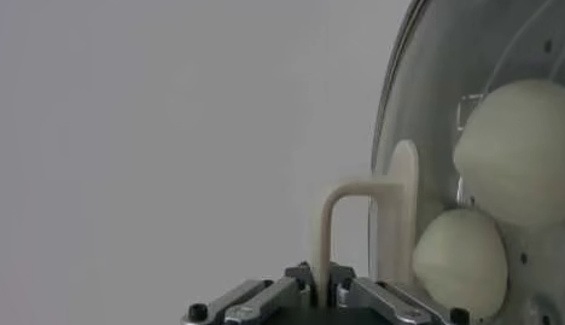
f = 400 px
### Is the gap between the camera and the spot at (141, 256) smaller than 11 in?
no

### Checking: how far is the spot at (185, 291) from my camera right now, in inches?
19.7

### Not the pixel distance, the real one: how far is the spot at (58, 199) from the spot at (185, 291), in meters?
0.193

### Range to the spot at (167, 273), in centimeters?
50.0

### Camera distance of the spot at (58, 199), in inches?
19.7

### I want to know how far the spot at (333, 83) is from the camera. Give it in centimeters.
48.5

